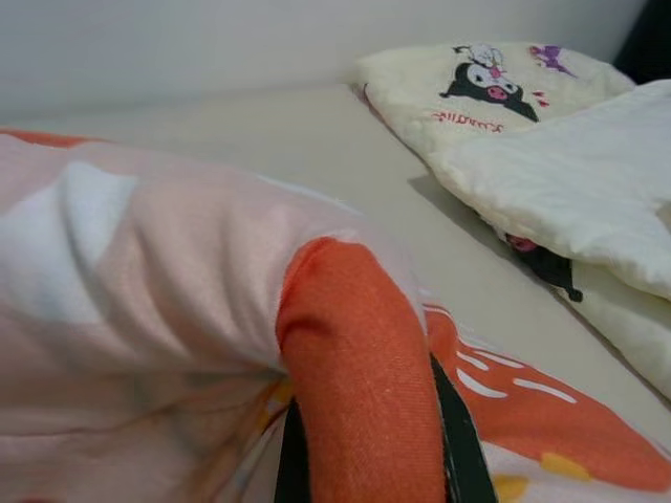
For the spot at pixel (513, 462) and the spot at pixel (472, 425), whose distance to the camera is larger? the spot at pixel (513, 462)
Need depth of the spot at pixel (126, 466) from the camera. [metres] 0.115 m
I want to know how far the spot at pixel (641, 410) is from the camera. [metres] 0.480 m
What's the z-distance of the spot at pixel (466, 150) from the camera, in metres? 0.701 m
